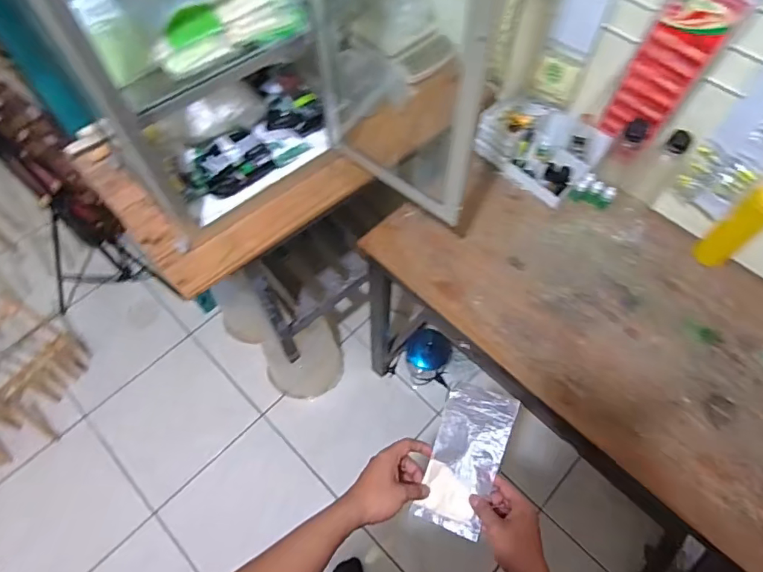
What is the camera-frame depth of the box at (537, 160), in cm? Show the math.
Edge pixels: (484, 110), (615, 196)
Physical size parallel to the image plane ≈ 33.0 cm
Size in pixels = √((615 − 484)² + (196 − 110)²) = 157 px
Focal length ≈ 480 px
Depth = focal length × physical size ÷ size in pixels = 480 × 33.0 ÷ 157 = 100.9 cm
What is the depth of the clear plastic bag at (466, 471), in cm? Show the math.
Edge pixels: (488, 389), (444, 528)
Physical size parallel to the image plane ≈ 20.3 cm
Size in pixels = √((488 − 444)² + (528 − 389)²) = 146 px
Depth = focal length × physical size ÷ size in pixels = 480 × 20.3 ÷ 146 = 66.7 cm
